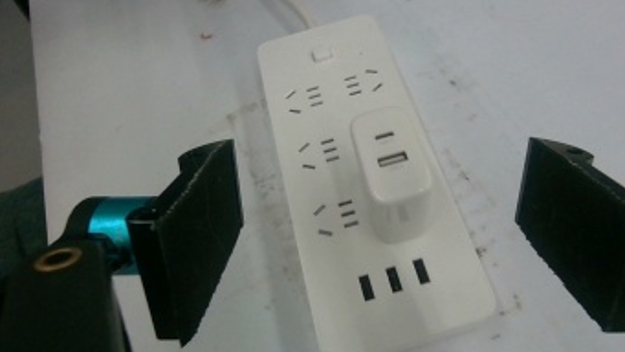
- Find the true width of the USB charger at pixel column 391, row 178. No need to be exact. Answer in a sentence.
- Measured across, the USB charger at pixel column 391, row 178 comes to 26 millimetres.
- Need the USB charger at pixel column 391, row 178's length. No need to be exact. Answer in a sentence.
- The object referred to as the USB charger at pixel column 391, row 178 is roughly 63 millimetres long.
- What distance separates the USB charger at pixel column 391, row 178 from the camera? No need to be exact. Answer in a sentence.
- The camera is separated from the USB charger at pixel column 391, row 178 by 164 millimetres.
